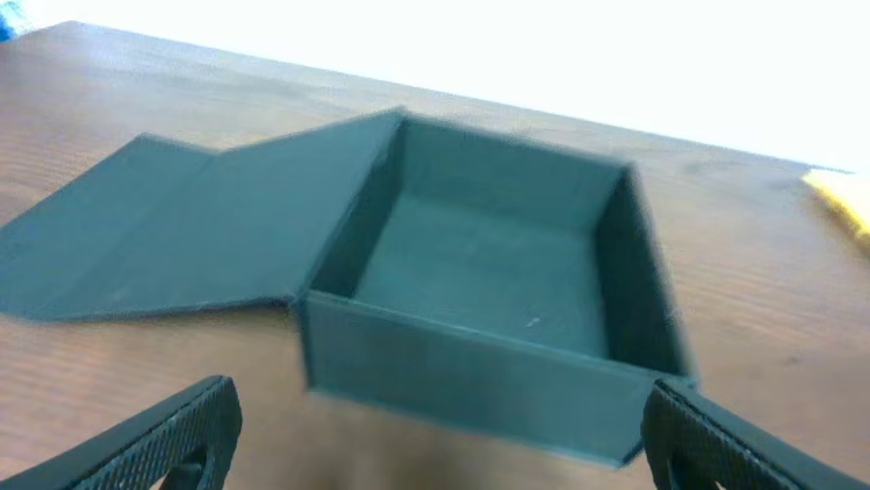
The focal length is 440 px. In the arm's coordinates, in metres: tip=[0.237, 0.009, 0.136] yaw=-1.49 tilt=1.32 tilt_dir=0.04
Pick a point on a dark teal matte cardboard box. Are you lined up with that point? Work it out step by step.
Dark teal matte cardboard box: at (449, 242)
Where the gripper would land if it went straight down: below the picture
Offset right in the picture ≈ 0.033 m
Offset up in the picture ≈ 0.221 m
Picture right, in the arm's axes = (cos(yaw), sin(yaw)) = (cos(-1.49), sin(-1.49)) = (0.081, -0.997)
Picture up, in the arm's axes = (-sin(yaw), cos(yaw)) = (0.997, 0.081)
Move = offset right · picture right + offset up · picture up = 0.033 · (0.081, -0.997) + 0.221 · (0.997, 0.081) = (0.223, -0.015) m
New position = tip + move = (0.237, 0.009) + (0.223, -0.015) = (0.460, -0.006) m
Length of the move = √(0.223² + (-0.015)²) = 0.224 m
Lined up (within 0.02 m)? 0.224 ≥ 0.02, so no
